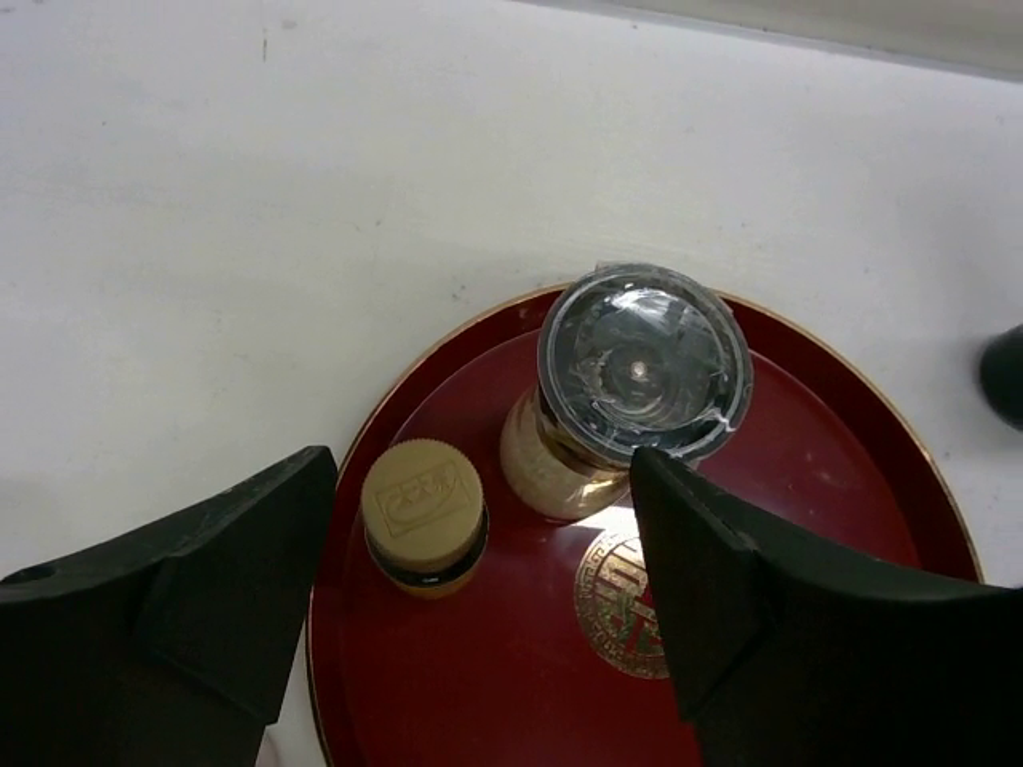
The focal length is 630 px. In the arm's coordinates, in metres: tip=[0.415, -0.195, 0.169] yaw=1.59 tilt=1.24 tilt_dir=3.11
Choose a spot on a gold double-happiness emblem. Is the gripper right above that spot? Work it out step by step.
Gold double-happiness emblem: at (613, 592)
Spot straight below the gripper: (479, 461)
Error right in the picture: about 0.079 m
Error up in the picture: about -0.023 m
Picture right, in the arm's axes = (cos(yaw), sin(yaw)) = (cos(1.59), sin(1.59)) = (-0.019, 1.000)
Picture up, in the arm's axes = (-sin(yaw), cos(yaw)) = (-1.000, -0.019)
Move = error right * picture right + error up * picture up = 0.079 * (-0.019, 1.000) + (-0.023) * (-1.000, -0.019) = (0.021, 0.079) m
Target = tip + move = (0.415, -0.195) + (0.021, 0.079) = (0.436, -0.116) m
Length of the move = sqrt(0.021^2 + 0.079^2) = 0.082 m
Lined up (within 0.02 m)? 0.082 >= 0.02, so no
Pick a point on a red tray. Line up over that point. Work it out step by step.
Red tray: at (520, 670)
Spot straight below the gripper: (479, 461)
Error right in the picture: about 0.036 m
Error up in the picture: about -0.056 m
Picture right, in the arm's axes = (cos(yaw), sin(yaw)) = (cos(1.59), sin(1.59)) = (-0.019, 1.000)
Picture up, in the arm's axes = (-sin(yaw), cos(yaw)) = (-1.000, -0.019)
Move = error right * picture right + error up * picture up = 0.036 * (-0.019, 1.000) + (-0.056) * (-1.000, -0.019) = (0.055, 0.037) m
Target = tip + move = (0.415, -0.195) + (0.055, 0.037) = (0.470, -0.158) m
Length of the move = sqrt(0.055^2 + 0.037^2) = 0.066 m
Lined up to begin with (within 0.02 m)? 0.066 >= 0.02, so no
